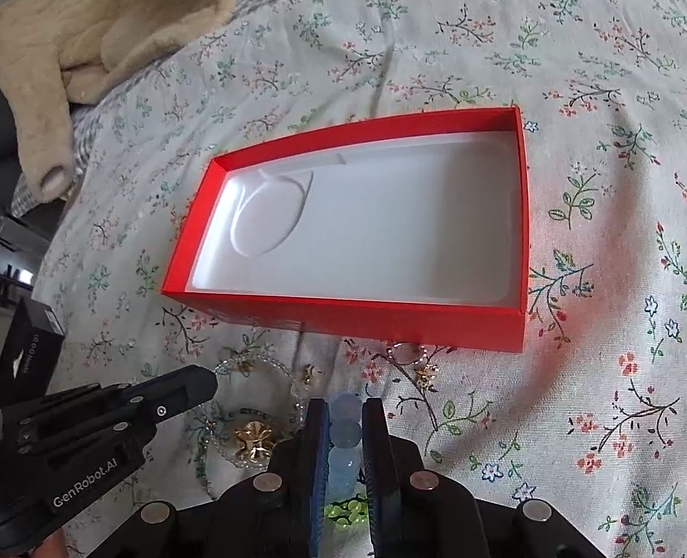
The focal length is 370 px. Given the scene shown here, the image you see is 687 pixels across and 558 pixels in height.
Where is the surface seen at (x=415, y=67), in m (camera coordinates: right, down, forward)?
(0.059, -0.179, 0.269)

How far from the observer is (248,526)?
0.188 ft

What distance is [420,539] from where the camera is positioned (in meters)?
0.059

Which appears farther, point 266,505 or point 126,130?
point 126,130

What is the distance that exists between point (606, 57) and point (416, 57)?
17.2 centimetres

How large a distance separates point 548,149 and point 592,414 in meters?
0.146

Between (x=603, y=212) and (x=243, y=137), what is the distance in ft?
0.977

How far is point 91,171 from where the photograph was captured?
0.546 m

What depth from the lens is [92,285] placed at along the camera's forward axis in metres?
0.321

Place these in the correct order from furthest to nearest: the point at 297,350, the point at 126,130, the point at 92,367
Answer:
the point at 126,130 > the point at 92,367 > the point at 297,350

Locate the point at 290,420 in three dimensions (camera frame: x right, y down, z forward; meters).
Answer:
(-0.029, 0.076, 0.187)

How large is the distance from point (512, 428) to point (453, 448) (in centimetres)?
2.8

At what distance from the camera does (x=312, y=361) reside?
0.196 metres

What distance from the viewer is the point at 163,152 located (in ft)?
1.256

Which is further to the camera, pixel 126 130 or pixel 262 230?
pixel 126 130

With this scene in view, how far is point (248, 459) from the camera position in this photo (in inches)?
7.30

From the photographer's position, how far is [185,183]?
12.48 inches

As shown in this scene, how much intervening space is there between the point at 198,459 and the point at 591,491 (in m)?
0.215

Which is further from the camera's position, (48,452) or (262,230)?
(262,230)

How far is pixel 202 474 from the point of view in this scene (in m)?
0.190

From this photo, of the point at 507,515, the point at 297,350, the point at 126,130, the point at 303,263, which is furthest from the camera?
the point at 126,130

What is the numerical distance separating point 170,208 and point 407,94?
227 millimetres

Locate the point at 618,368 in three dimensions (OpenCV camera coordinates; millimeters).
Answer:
(119, 35, 123)
